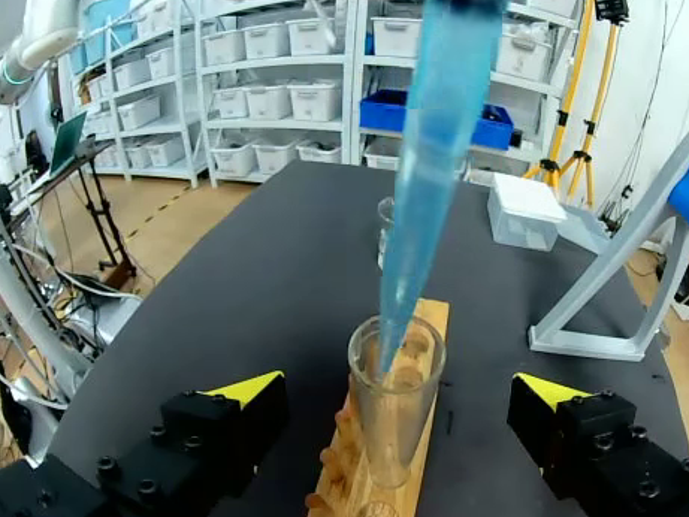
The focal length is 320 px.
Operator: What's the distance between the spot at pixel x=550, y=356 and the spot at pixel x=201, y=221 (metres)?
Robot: 2.119 m or so.
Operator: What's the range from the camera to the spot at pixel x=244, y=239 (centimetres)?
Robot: Looks like 46.2 cm.
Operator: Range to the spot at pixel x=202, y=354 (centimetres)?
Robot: The camera is 30.3 cm from the spot at pixel x=202, y=354.
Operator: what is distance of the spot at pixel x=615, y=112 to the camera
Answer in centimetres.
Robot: Approximately 141.6 cm.
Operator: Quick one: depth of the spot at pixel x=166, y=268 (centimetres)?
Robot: Close to 162.7 cm.
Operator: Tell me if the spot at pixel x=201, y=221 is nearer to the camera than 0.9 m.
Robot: No
